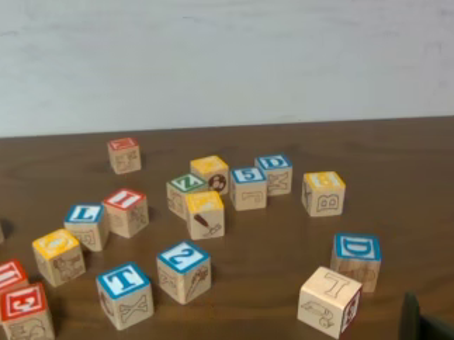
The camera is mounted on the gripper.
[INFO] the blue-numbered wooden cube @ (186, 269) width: 0.045 m.
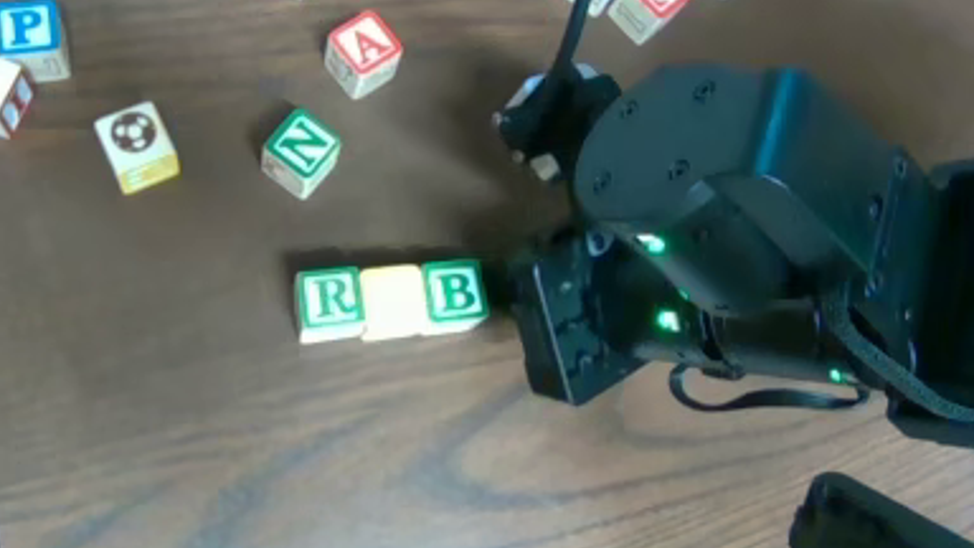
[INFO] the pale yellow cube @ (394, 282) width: 0.031 m.
